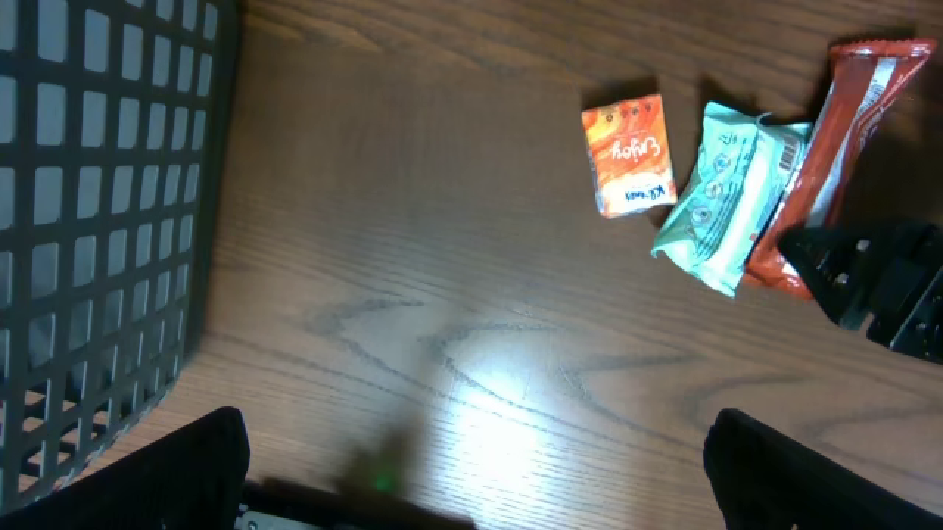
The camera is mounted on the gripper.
The gap from the gripper tips to the package at column 626, row 133 is around 0.269 m.
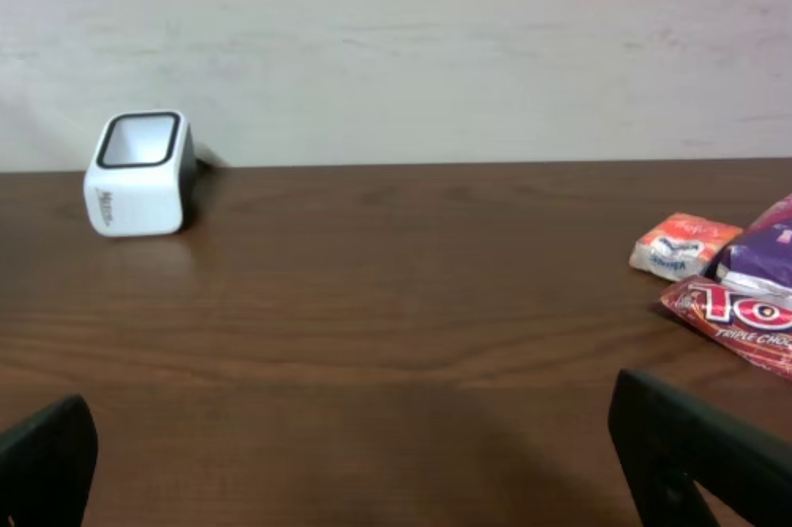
The gap from the gripper tips to the purple-pink pack is around 0.371 m.
